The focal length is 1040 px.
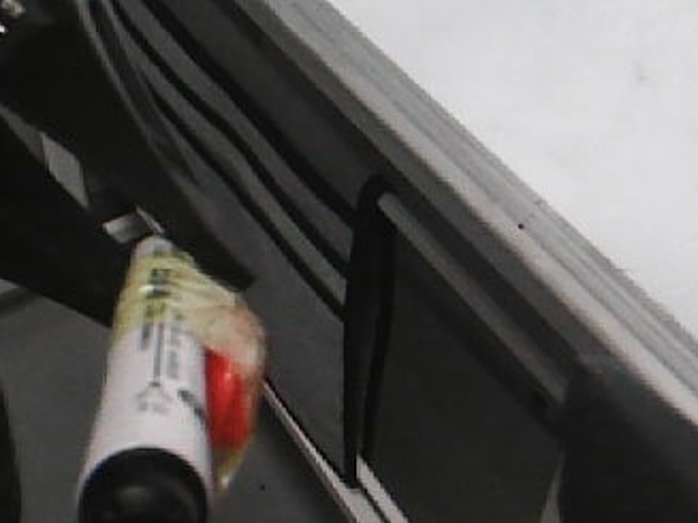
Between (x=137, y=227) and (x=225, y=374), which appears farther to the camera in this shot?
(x=137, y=227)

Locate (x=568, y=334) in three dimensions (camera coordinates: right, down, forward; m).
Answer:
(0.068, 0.022, 0.331)

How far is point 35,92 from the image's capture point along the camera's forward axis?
0.615 ft

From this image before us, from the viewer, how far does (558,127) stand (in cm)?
33.2

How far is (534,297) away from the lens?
0.339 meters

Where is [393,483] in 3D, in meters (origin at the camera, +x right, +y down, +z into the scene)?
(0.027, 0.138, 0.676)

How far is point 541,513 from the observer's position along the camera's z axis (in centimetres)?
50.6

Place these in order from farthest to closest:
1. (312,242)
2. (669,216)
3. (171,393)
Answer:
1. (312,242)
2. (669,216)
3. (171,393)

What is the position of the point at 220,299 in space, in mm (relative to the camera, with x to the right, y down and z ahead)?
(-22, 7, 182)

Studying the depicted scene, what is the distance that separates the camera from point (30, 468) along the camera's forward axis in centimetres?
121.6

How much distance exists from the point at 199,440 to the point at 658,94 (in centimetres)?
22.3

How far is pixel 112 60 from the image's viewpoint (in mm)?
192

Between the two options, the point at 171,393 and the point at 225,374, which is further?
the point at 225,374

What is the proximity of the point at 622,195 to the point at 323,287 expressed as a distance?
0.302 meters

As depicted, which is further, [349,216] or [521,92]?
[349,216]

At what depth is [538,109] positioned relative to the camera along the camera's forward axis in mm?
337

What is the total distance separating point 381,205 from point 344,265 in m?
0.063

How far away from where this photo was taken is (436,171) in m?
0.351

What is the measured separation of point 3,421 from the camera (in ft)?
0.355

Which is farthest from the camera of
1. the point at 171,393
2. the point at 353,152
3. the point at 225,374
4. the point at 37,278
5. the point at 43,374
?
the point at 43,374

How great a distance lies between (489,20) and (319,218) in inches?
9.09

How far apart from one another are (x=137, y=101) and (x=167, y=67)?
49.5 cm
